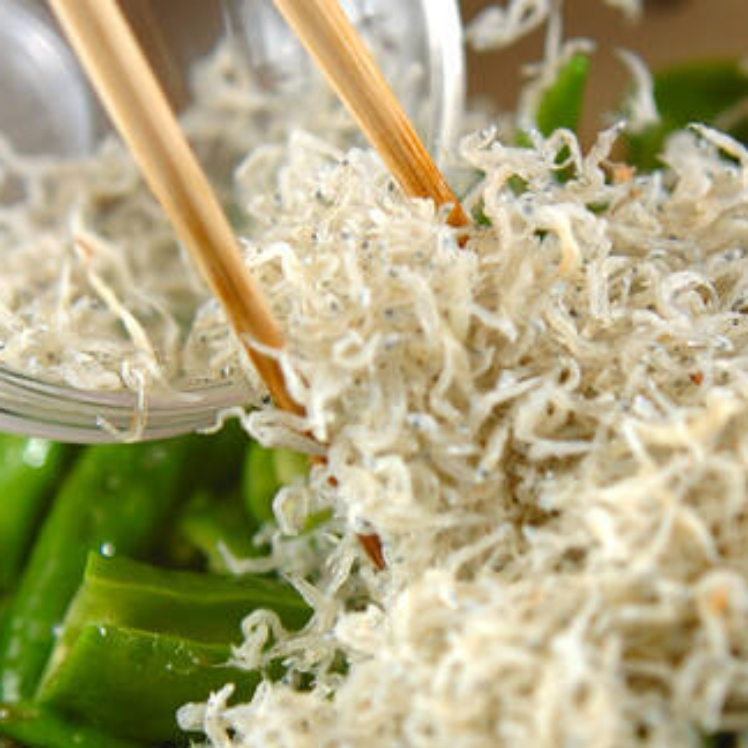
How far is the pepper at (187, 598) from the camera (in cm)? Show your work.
Edge pixels: (69, 606), (309, 609)
True size ≈ 3.4 cm
Size in pixels = √((309 − 69)² + (609 − 606)²) = 240 px
Focal length ≈ 4760 px
Depth = focal length × true size ÷ size in pixels = 4760 × 3.4 ÷ 240 = 67.4 cm
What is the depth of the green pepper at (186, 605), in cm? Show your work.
Edge pixels: (67, 610), (310, 610)
True size ≈ 3.5 cm
Size in pixels = 310 − 67 = 243 px
Depth = focal length × true size ÷ size in pixels = 4760 × 3.5 ÷ 243 = 68.6 cm
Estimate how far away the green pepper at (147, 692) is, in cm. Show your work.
Edge pixels: (57, 660), (246, 699)
True size ≈ 2.7 cm
Size in pixels = √((246 − 57)² + (699 − 660)²) = 193 px
Depth = focal length × true size ÷ size in pixels = 4760 × 2.7 ÷ 193 = 66.6 cm
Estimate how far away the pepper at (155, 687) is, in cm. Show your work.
Edge pixels: (56, 662), (246, 700)
True size ≈ 2.7 cm
Size in pixels = √((246 − 56)² + (700 − 662)²) = 194 px
Depth = focal length × true size ÷ size in pixels = 4760 × 2.7 ÷ 194 = 66.2 cm
